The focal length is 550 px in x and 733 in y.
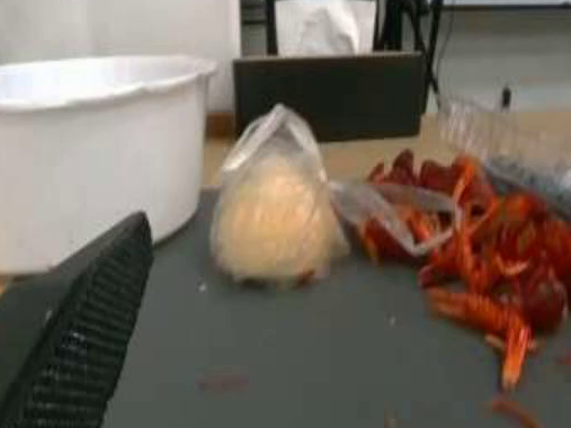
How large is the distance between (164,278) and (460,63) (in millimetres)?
2634

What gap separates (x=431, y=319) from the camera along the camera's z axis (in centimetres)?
31.2

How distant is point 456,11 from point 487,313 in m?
2.411

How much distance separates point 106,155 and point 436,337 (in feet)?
0.723

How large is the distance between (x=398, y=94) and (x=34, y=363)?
60.9cm

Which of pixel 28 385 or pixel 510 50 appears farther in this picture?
pixel 510 50

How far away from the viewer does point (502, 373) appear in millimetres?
261

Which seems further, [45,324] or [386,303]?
[386,303]

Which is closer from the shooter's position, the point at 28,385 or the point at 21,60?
the point at 28,385

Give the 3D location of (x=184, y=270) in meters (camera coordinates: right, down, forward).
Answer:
(-0.067, 0.028, 0.379)

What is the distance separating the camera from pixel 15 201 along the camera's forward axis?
35.1cm

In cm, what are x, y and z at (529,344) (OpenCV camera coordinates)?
(12.7, 5.1, 27.9)

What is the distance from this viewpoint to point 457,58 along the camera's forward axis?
2728mm

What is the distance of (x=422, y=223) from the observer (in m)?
0.365

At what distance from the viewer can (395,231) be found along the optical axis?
1.166 ft

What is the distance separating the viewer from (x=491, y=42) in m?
2.725

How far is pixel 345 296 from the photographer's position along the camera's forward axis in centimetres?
33.8
